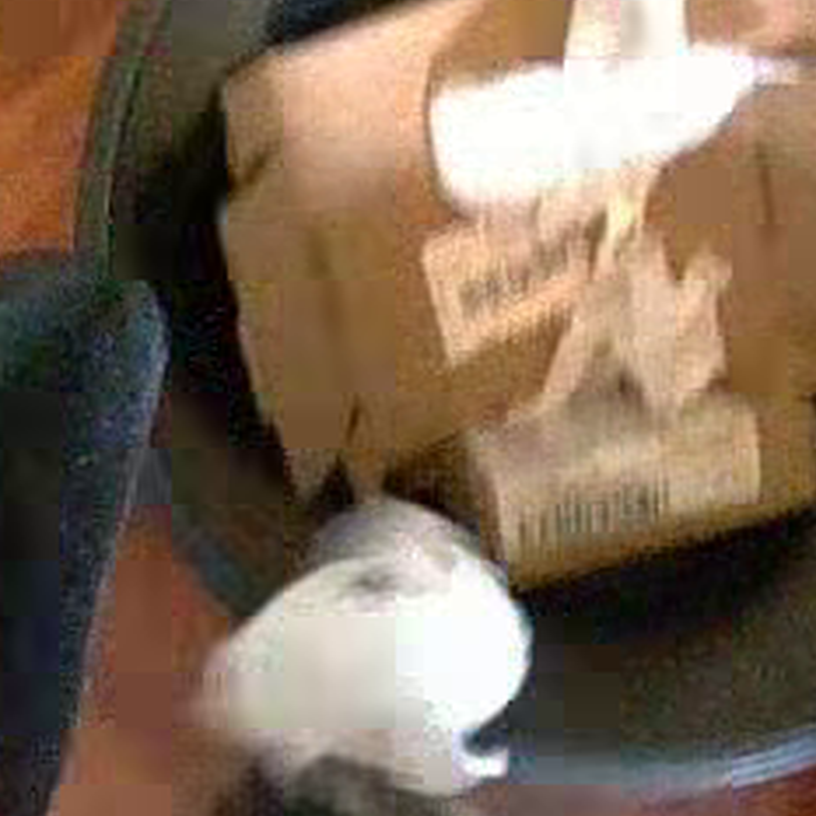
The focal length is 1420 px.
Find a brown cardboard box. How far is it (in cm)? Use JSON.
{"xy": [600, 485], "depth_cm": 48.5}
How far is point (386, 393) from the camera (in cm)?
50.0
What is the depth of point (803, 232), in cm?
47.7
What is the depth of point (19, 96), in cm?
64.8
